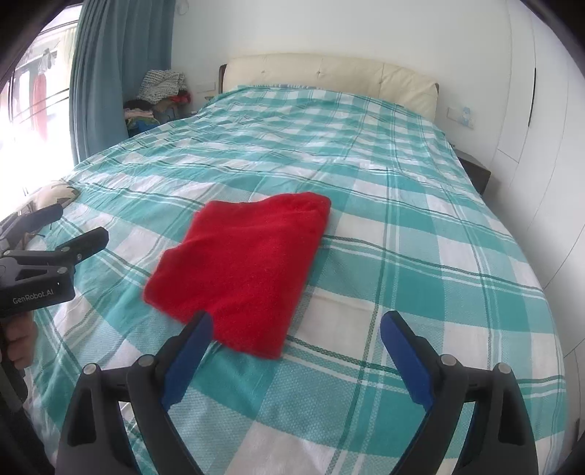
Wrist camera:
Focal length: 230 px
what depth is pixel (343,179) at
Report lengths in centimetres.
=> Around 49.0 cm
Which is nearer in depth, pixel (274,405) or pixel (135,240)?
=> Pixel (274,405)
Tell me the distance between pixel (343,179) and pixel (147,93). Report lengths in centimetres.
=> Around 226.9 cm
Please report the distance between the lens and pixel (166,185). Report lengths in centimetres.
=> Around 44.7 cm
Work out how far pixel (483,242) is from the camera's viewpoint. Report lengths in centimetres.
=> Around 31.8 cm
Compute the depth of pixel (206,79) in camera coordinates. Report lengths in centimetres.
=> Around 157.7 cm
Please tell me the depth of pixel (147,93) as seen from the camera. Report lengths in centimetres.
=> Around 143.3 cm
